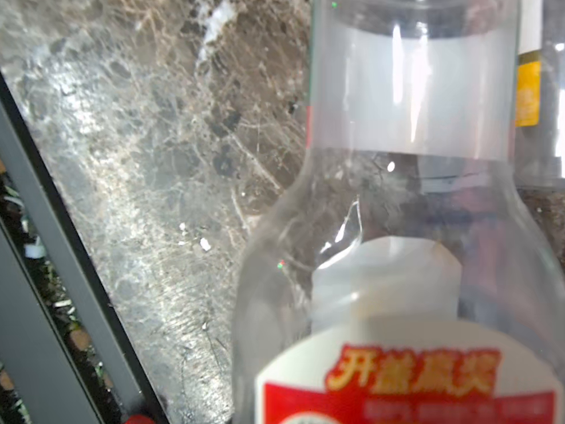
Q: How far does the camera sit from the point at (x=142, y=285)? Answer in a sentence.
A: From where the picture was taken, the point at (x=142, y=285) is about 185 mm away.
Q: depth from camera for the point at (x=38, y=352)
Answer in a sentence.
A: Looking through the camera, the point at (x=38, y=352) is about 187 mm away.
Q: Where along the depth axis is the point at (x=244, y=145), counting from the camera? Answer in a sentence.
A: The picture puts the point at (x=244, y=145) at a depth of 180 mm.
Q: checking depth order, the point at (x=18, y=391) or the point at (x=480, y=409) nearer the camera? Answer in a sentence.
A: Of the point at (x=18, y=391) and the point at (x=480, y=409), nearest the camera position is the point at (x=480, y=409).
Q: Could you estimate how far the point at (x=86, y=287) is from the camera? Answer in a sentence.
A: The point at (x=86, y=287) has a depth from the camera of 186 mm.
